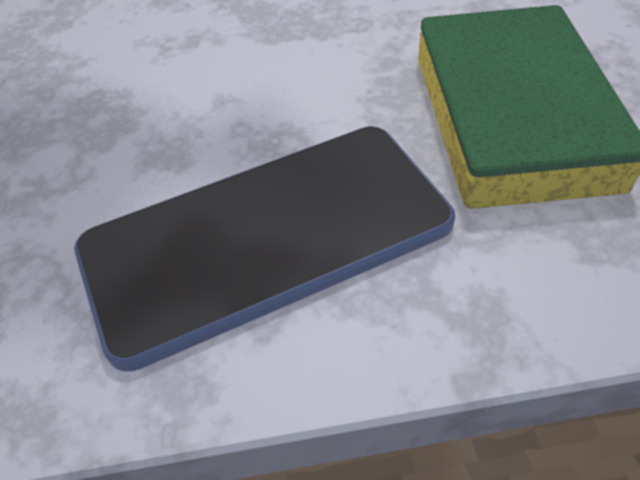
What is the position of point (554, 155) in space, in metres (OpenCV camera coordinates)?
(0.092, -0.033, 0.238)

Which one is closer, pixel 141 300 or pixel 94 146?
pixel 141 300

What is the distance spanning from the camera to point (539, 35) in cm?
29.0

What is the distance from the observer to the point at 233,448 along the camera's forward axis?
0.199 metres

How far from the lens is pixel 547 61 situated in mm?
277

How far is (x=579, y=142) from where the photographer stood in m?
0.242

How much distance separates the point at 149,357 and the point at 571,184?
0.585 ft

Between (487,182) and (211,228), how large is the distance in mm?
113

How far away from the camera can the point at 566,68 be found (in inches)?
10.73

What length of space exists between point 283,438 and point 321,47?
221mm

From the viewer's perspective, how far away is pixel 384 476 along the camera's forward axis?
1024 mm

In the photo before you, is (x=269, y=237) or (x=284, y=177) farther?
(x=284, y=177)

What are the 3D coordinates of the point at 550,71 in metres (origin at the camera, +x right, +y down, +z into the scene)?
(0.104, -0.076, 0.272)

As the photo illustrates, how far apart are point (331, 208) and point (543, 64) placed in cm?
12.0

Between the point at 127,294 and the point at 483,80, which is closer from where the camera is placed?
the point at 127,294

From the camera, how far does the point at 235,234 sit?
24.4 cm

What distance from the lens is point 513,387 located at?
8.09 inches
